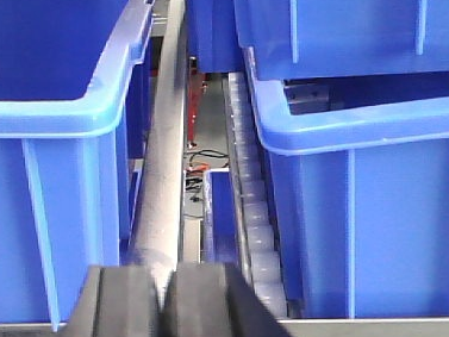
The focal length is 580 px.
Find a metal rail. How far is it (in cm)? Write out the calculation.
Pixel: (162, 176)
Edges: (147, 138), (184, 141)
Span in pixels = √((184 - 147)² + (141 - 138)²) = 37 px
Real span ≈ 3.7 cm
Depth = focal length × real span / span in pixels = 580 × 3.7 / 37 = 58.0 cm
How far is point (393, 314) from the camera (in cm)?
36.9
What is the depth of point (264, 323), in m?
0.091
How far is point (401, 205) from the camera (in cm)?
33.2
